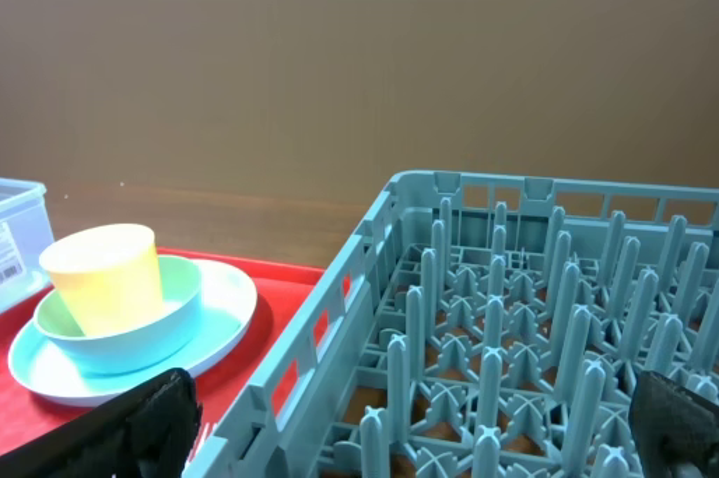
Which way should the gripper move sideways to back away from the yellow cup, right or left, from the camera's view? Right.
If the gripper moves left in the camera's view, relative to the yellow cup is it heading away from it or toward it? Toward it.
